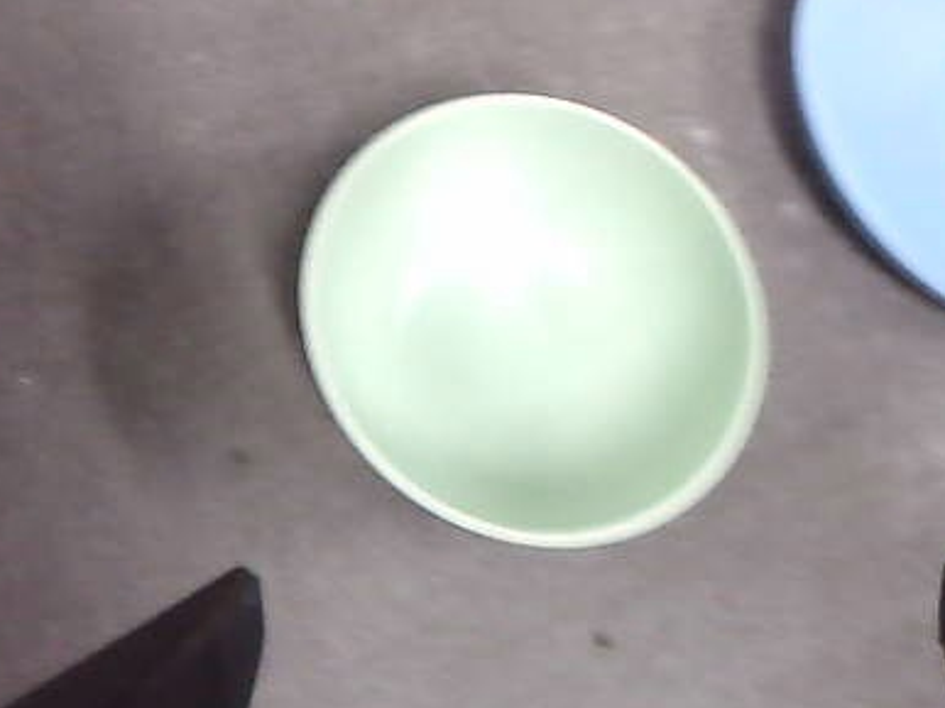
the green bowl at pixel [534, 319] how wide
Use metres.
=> 0.138 m
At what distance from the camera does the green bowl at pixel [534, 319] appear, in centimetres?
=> 36.4 cm
